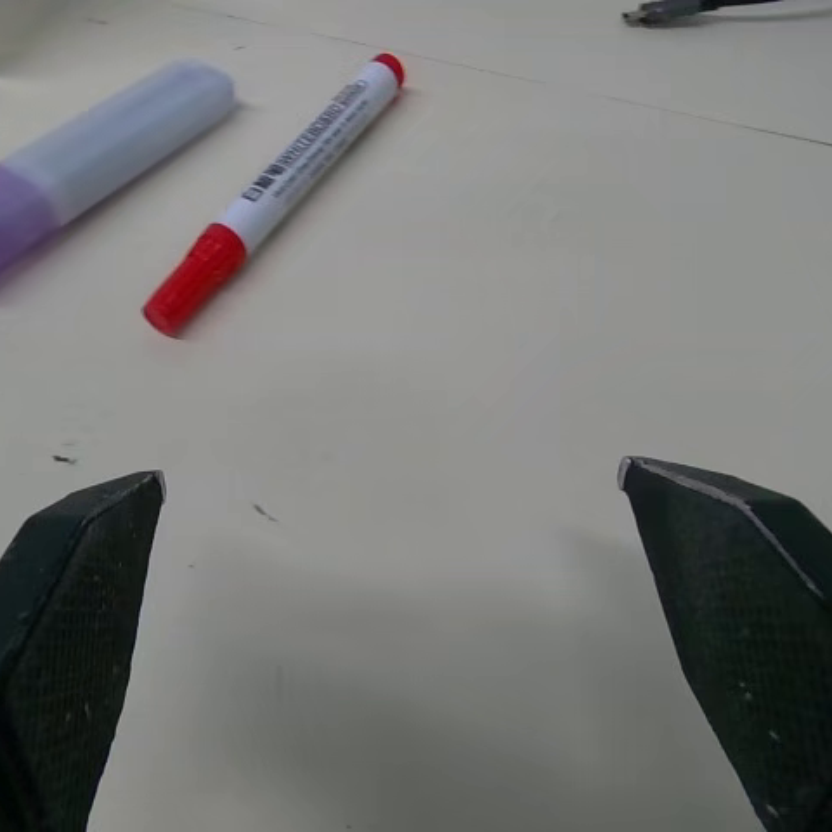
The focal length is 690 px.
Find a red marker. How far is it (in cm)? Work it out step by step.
Location: (221, 252)
Edges: (259, 176), (291, 207)
Apparent size = sqrt((291 - 259)**2 + (207 - 176)**2) = 45 px
Actual size ~ 1.3 cm
Depth = focal length * actual size / apparent size = 690 * 1.3 / 45 = 19.9 cm
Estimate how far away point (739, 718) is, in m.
0.075
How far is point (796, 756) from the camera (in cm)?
6.6
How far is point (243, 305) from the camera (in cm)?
19.2
